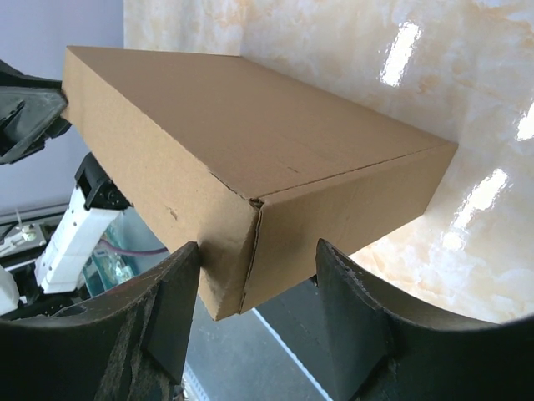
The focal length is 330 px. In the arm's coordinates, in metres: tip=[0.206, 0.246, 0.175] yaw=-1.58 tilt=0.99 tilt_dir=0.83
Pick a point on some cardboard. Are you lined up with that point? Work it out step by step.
Cardboard: at (236, 158)
Going straight down, the gripper lands at: (258, 247)
Offset right in the picture ~ -0.011 m
Offset up in the picture ~ 0.040 m
Picture right, in the arm's axes = (cos(yaw), sin(yaw)) = (cos(-1.58), sin(-1.58)) = (-0.009, -1.000)
Picture up, in the arm's axes = (-sin(yaw), cos(yaw)) = (1.000, -0.009)
Move = offset right * picture right + offset up * picture up = -0.011 * (-0.009, -1.000) + 0.040 * (1.000, -0.009) = (0.040, 0.011) m
Target = tip + move = (0.206, 0.246) + (0.040, 0.011) = (0.246, 0.257) m
Length of the move = sqrt(0.040**2 + 0.011**2) = 0.041 m
Lined up (within 0.02 m)? 0.041 >= 0.02, so no
